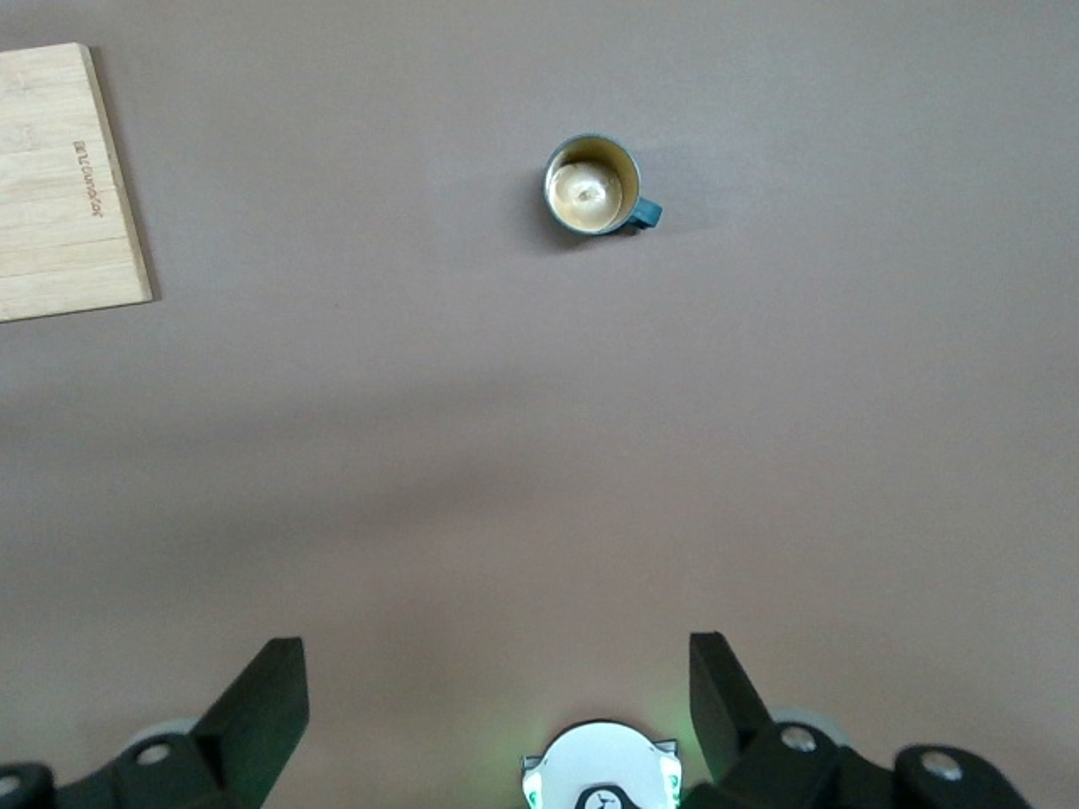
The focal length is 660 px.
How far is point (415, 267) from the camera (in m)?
0.650
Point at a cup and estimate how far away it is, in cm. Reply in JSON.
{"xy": [594, 198], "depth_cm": 63.5}
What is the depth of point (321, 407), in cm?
68.0
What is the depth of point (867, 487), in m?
0.695
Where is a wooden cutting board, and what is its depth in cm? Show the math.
Position in the image: (69, 243)
Edge pixels: (39, 47), (76, 311)
Size in pixels = √((76 - 39)² + (311 - 47)²) = 267 px
Actual size ≈ 23.9 cm
Distance = focal length · actual size / size in pixels = 660 · 23.9 / 267 = 59.1 cm
